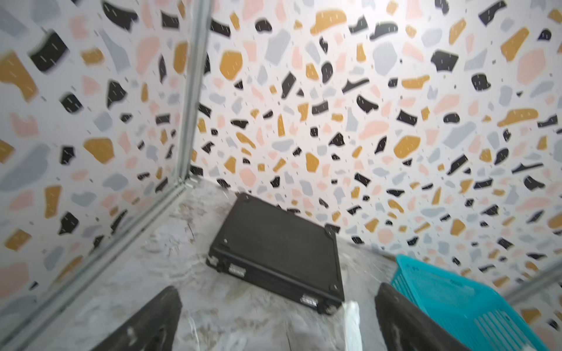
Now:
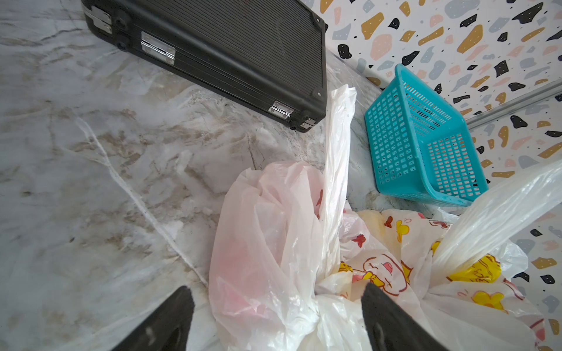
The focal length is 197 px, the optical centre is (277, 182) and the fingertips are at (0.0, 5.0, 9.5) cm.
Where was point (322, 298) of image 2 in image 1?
out of view
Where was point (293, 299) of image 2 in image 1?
out of view
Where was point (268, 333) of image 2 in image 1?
out of view
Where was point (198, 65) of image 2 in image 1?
[256, 277]
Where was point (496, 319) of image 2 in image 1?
out of view
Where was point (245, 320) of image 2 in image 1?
out of view
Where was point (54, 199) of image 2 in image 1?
out of view
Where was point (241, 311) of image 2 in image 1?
out of view
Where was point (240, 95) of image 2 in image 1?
[280, 291]
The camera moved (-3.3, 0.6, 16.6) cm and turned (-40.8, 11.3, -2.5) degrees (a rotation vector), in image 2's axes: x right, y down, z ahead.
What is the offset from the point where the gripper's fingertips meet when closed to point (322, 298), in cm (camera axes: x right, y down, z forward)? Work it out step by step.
Same point in image 1: out of view, so can't triangulate
Estimated depth ≈ 14.5 cm
Right of the camera ≈ 3.3 cm
Down from the camera ≈ 8.0 cm
Offset = (right, down, depth) − fingertips = (3.3, 8.0, 14.5) − (0.0, 5.0, 9.5) = (3.3, 3.0, 5.0) cm
Would closing now pinch that exact spot? no
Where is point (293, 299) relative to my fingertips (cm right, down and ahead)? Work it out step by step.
Same point in image 1: out of view, so can't triangulate
Estimated depth ≈ 12.9 cm
Right of the camera ≈ 1.0 cm
Down from the camera ≈ 7.1 cm
Offset = (right, down, depth) − fingertips = (1.0, 7.1, 12.9) − (0.0, 5.0, 9.5) = (1.0, 2.1, 3.4) cm
Would closing now pinch that exact spot? no
